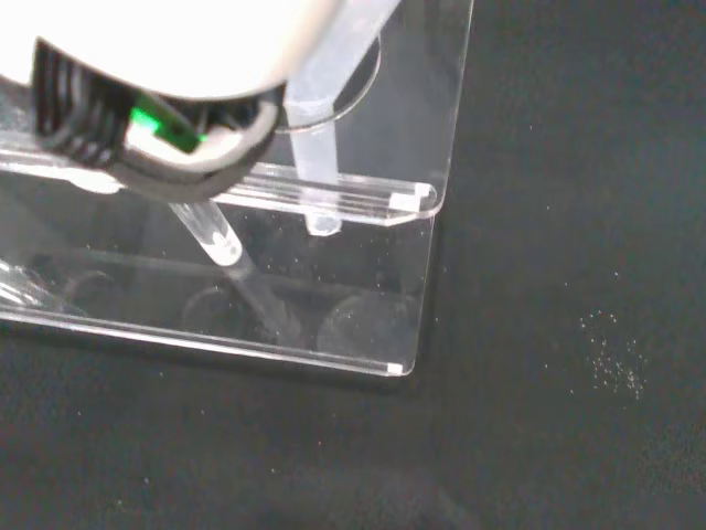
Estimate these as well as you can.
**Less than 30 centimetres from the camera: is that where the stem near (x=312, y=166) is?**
Yes

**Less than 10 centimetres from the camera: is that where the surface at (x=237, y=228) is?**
No

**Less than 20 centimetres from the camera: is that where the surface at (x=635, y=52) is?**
No

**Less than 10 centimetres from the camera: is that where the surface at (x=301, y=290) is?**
No

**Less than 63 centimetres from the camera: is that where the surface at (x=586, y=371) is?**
Yes

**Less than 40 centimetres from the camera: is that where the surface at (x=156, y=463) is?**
Yes

